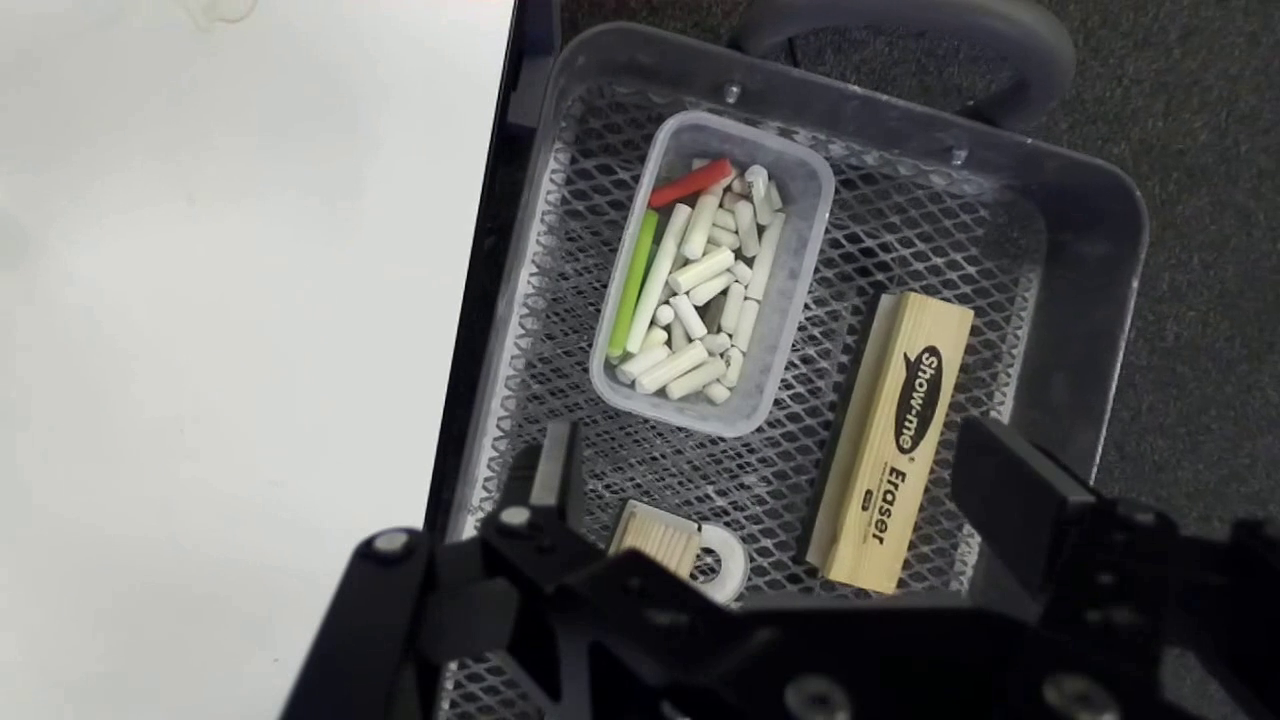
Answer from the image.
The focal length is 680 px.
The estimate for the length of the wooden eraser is 151 millimetres.
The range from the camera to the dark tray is 350 millimetres.
